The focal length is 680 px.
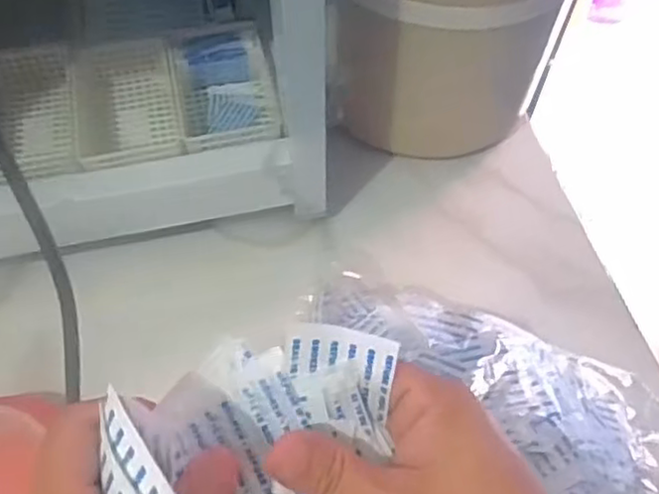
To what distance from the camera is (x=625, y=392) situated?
0.503 metres

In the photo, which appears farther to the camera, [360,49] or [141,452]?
[360,49]

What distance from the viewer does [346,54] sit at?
53.7 cm

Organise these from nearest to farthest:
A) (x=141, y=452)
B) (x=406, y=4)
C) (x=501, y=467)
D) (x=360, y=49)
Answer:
(x=141, y=452)
(x=501, y=467)
(x=406, y=4)
(x=360, y=49)

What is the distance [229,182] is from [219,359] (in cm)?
25.0

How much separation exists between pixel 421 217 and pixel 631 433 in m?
0.227

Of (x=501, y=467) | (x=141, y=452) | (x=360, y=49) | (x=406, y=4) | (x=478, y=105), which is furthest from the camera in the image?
(x=478, y=105)

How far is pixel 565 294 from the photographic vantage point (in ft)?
1.784

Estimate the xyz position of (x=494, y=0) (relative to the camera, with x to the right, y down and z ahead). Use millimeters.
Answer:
(114, -171, 472)

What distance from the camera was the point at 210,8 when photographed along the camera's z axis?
55.9 centimetres

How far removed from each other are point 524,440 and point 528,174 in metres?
0.274

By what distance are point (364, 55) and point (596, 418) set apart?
31.6 cm

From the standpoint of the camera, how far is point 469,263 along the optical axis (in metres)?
0.560

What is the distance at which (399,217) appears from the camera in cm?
57.3

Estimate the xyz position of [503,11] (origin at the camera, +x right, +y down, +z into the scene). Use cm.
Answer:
(12.3, -16.6, 48.0)

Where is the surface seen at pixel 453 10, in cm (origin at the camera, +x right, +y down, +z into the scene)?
(8.6, -16.6, 47.7)

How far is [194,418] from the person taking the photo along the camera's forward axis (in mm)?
279

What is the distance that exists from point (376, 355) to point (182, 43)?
0.378 meters

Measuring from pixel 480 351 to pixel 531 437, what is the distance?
7.0 centimetres

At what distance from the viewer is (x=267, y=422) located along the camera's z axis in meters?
0.288

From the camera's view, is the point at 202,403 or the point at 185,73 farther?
the point at 185,73

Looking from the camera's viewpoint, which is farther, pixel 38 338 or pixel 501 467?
pixel 38 338

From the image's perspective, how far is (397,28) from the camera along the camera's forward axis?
49.1 centimetres
